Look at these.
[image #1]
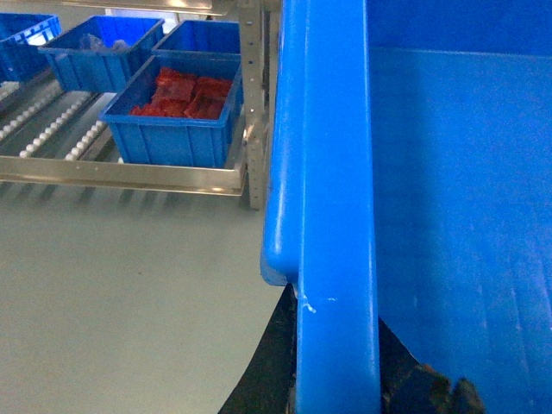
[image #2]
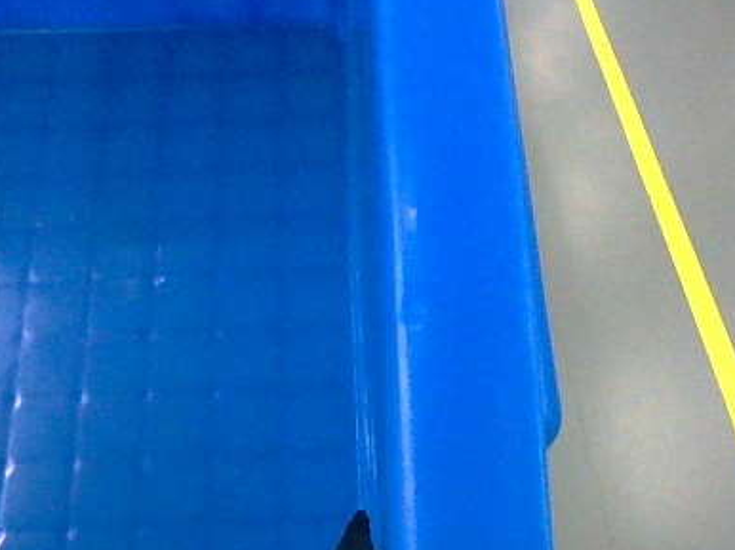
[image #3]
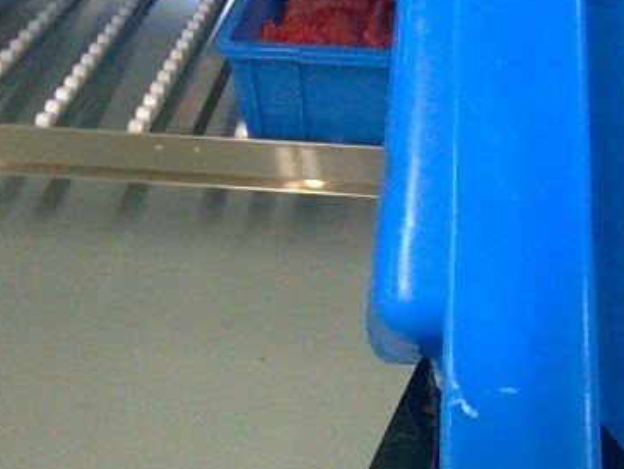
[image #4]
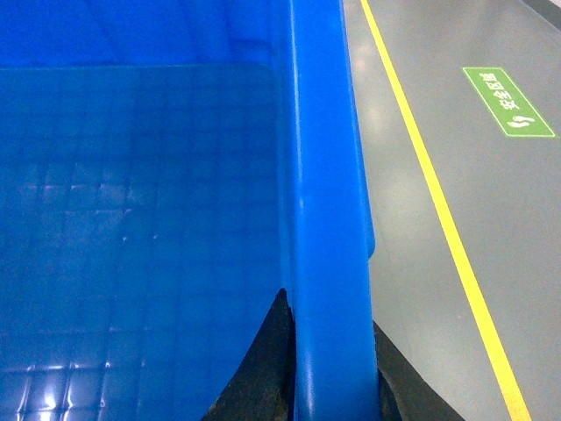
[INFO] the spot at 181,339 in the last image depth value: 0.22 m.
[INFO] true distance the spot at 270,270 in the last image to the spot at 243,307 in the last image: 0.03 m.
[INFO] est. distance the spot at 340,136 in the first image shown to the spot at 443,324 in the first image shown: 0.18 m.
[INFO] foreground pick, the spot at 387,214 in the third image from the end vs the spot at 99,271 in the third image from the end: The spot at 387,214 in the third image from the end.
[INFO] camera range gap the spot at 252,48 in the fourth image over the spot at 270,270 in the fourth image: 0.04 m.
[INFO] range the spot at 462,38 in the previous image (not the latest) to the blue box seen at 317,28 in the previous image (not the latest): 1.13 m.
